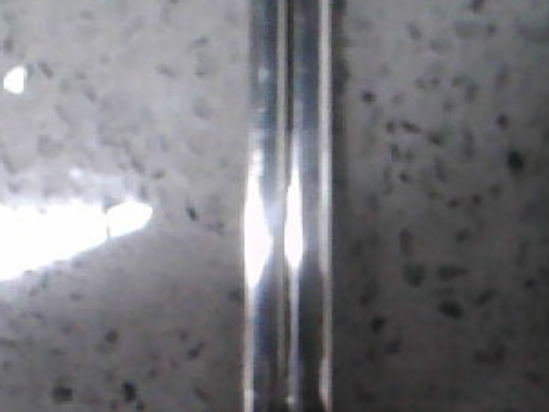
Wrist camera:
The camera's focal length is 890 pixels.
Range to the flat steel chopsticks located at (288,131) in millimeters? 112 mm
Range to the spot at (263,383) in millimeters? 119 mm
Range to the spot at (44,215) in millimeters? 114 mm
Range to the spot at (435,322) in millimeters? 118 mm
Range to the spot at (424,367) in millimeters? 119 mm
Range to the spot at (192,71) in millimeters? 110 mm
